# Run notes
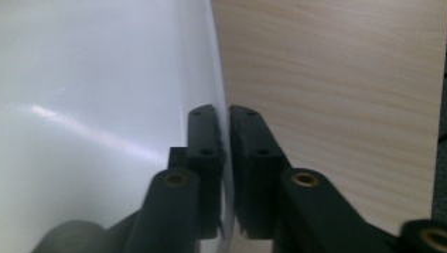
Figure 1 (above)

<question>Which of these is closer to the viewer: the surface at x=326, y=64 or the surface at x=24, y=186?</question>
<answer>The surface at x=24, y=186</answer>
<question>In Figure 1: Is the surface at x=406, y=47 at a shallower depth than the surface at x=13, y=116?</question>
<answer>No</answer>
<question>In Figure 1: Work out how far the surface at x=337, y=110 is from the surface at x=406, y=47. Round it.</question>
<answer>0.08 m</answer>
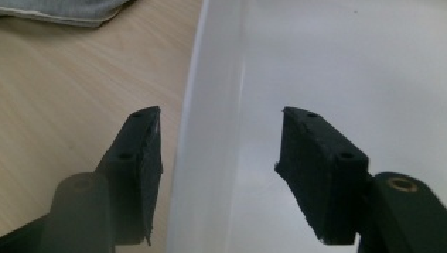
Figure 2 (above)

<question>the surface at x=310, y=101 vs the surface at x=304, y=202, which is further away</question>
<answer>The surface at x=310, y=101</answer>
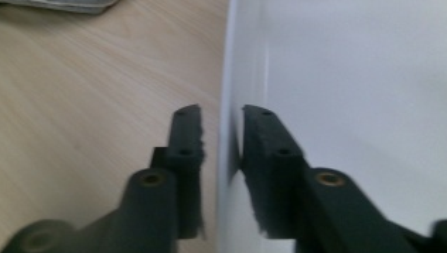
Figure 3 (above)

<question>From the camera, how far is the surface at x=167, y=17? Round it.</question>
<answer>0.24 m</answer>
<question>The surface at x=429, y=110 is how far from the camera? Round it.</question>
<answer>0.19 m</answer>
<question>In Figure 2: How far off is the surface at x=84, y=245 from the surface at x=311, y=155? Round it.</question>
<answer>0.06 m</answer>
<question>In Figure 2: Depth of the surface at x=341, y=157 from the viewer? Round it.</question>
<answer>0.07 m</answer>
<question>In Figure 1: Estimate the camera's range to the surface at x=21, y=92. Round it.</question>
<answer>0.21 m</answer>
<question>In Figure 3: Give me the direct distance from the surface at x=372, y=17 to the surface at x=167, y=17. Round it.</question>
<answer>0.15 m</answer>
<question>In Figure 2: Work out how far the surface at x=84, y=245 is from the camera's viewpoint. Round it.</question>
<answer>0.05 m</answer>
